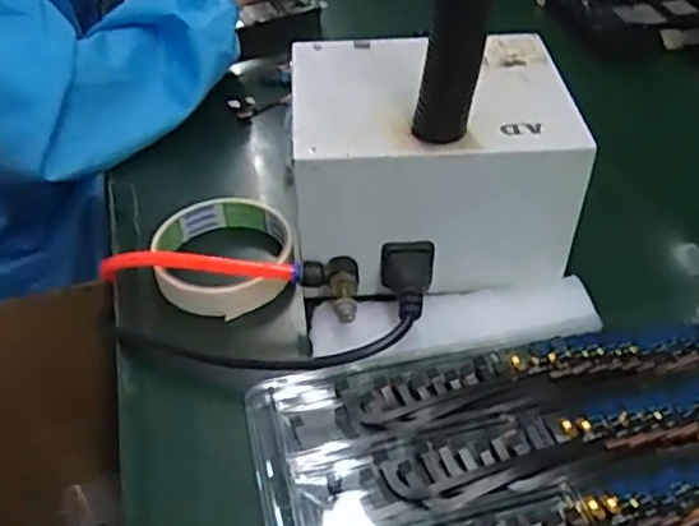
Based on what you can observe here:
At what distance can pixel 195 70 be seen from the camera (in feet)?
1.803

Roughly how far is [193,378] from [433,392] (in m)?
0.131

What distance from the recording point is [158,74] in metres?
0.548

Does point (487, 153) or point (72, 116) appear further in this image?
point (72, 116)

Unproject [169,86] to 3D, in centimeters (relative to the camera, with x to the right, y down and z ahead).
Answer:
(-13.8, -13.5, 55.1)

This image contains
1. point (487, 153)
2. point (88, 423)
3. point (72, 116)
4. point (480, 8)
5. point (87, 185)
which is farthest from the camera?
point (88, 423)

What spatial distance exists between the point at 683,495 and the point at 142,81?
0.449 metres

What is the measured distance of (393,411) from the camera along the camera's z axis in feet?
1.160

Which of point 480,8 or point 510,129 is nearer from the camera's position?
point 480,8

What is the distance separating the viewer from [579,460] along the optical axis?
1.094ft

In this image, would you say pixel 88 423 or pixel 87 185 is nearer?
pixel 87 185

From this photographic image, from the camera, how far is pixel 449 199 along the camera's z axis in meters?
0.378

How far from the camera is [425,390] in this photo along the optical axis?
0.361 meters

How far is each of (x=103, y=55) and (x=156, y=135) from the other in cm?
7.2

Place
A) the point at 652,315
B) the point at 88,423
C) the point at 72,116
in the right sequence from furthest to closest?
the point at 88,423 > the point at 72,116 > the point at 652,315

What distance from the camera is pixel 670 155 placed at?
2.327 ft

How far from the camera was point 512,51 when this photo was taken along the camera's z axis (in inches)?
16.32

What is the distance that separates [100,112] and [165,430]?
0.250 metres

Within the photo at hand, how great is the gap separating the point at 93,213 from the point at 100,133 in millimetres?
175

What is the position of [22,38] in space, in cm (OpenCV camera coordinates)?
(-21.5, -14.7, 47.1)

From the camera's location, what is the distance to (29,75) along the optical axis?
469 millimetres

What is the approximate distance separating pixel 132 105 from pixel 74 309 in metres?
0.275

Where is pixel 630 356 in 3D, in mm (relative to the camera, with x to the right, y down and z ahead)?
(148, 49, 377)
